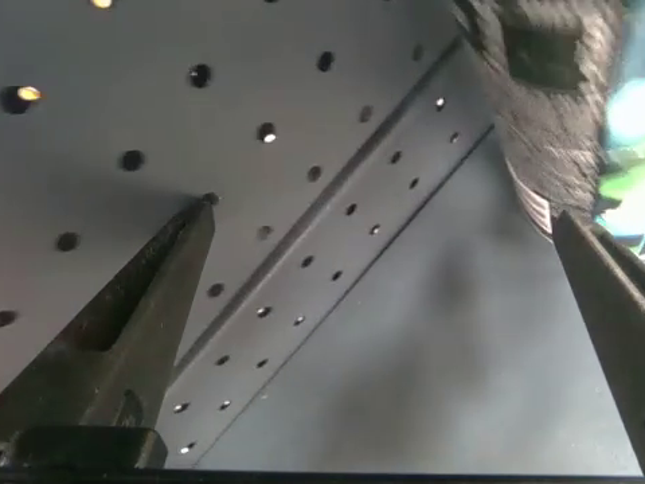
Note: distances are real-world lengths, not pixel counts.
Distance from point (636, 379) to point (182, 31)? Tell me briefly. I'd say 11.8 cm.
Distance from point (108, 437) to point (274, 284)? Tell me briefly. I'd say 10.3 cm.
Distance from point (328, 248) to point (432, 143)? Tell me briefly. I'd say 5.7 cm.
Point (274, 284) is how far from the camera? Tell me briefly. It's 16.7 cm away.
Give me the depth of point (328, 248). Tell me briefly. About 17.2 cm.
